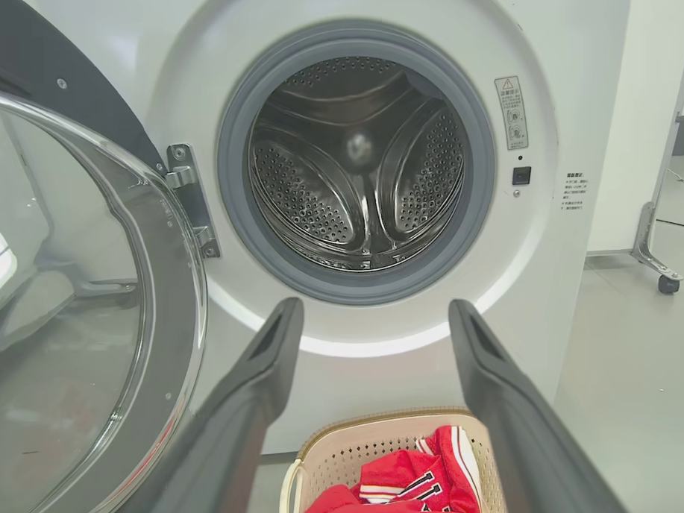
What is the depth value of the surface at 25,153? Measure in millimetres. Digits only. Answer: 280
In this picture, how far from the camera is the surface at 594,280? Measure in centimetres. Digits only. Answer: 106.0
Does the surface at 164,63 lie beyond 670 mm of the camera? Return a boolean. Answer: false
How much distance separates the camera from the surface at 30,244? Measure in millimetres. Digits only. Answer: 293
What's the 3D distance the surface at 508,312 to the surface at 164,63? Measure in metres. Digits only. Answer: 0.526
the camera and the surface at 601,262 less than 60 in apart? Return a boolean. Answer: true
